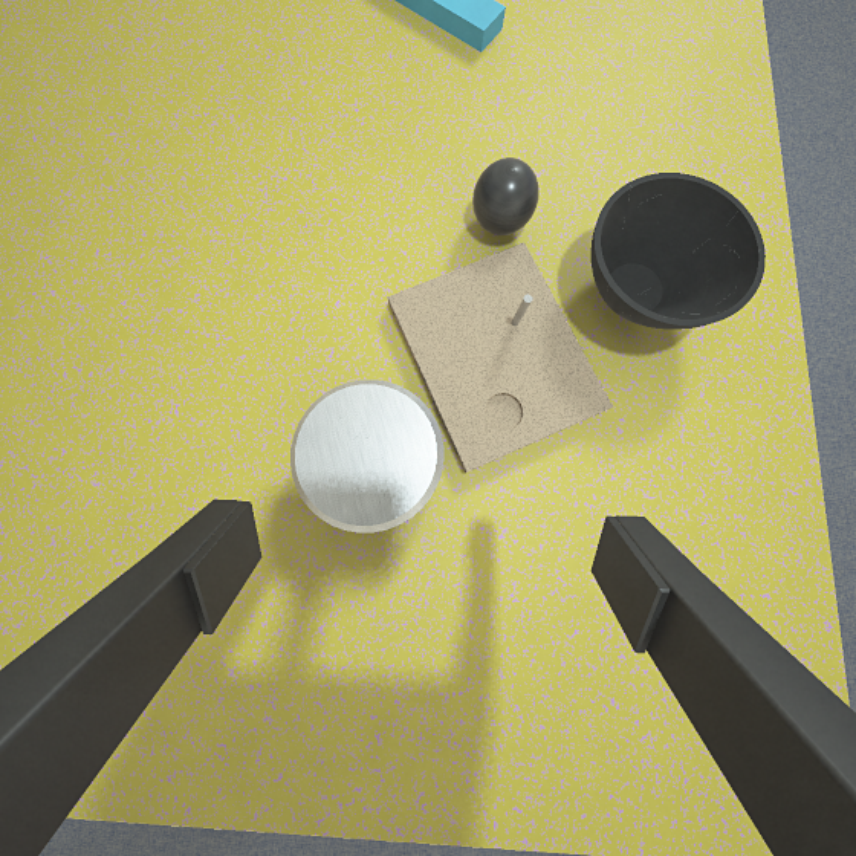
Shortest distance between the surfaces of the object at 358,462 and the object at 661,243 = 121 millimeters
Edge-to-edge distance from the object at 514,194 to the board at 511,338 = 8 millimeters
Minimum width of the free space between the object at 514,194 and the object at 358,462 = 126 millimeters
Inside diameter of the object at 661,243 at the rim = 89 millimeters
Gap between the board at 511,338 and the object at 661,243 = 24 millimeters
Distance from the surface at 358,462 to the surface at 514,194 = 185 millimeters
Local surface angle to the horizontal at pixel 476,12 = 0°
